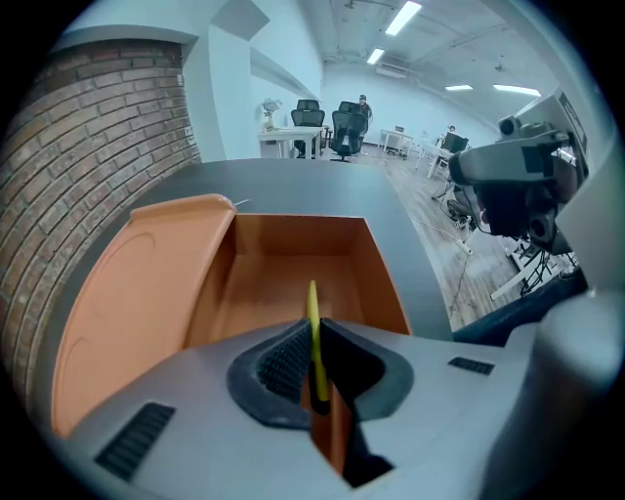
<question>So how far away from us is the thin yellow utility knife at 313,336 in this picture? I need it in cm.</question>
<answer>Approx. 10.2 centimetres.</answer>
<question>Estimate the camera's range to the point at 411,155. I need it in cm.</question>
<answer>Approx. 409.0 centimetres.</answer>
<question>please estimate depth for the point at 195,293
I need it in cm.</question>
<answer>Approx. 6.5 centimetres.</answer>
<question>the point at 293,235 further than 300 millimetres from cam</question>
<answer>No.</answer>
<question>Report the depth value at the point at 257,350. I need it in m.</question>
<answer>Approx. 0.062 metres.</answer>
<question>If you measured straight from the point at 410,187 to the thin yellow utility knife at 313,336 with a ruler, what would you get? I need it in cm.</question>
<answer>Approx. 308.7 centimetres.</answer>
